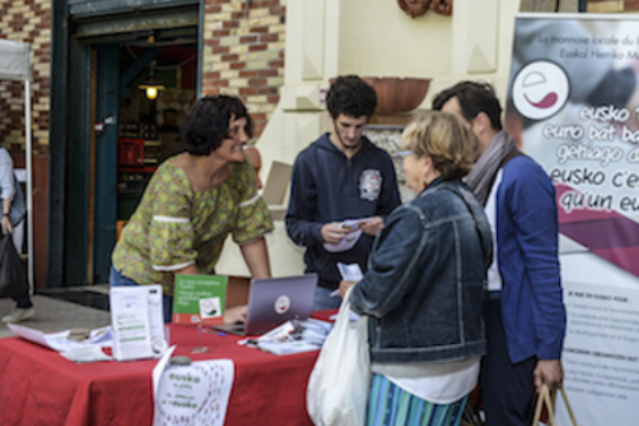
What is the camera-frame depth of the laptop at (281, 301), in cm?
380.3
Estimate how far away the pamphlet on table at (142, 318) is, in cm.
338.5
